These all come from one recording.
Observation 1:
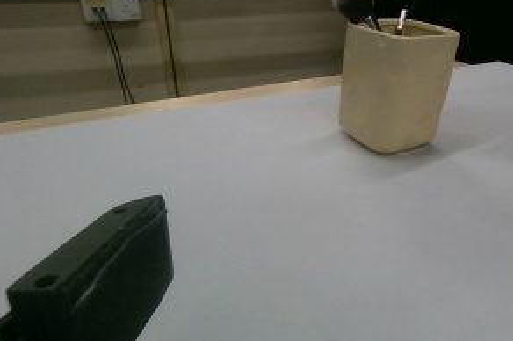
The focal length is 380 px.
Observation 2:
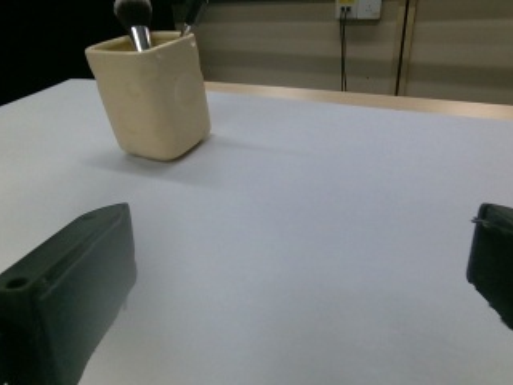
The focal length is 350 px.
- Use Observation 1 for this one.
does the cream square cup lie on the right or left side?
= right
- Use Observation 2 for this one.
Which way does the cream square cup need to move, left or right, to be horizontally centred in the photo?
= right
